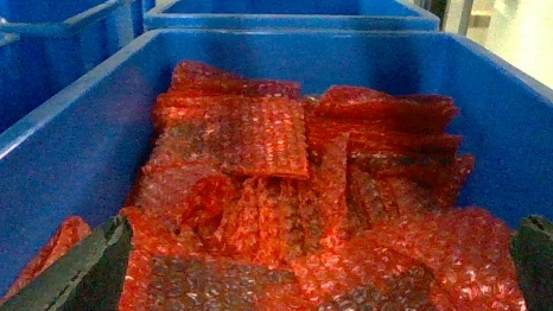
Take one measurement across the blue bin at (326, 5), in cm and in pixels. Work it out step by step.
Real span ≈ 35.0 cm
Opposite edges: (166, 4), (416, 6)
Apparent span = √((416 - 166)² + (6 - 4)²) = 250 px
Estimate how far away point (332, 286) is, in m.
0.257
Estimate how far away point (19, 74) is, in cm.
53.7
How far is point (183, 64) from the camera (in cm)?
50.5
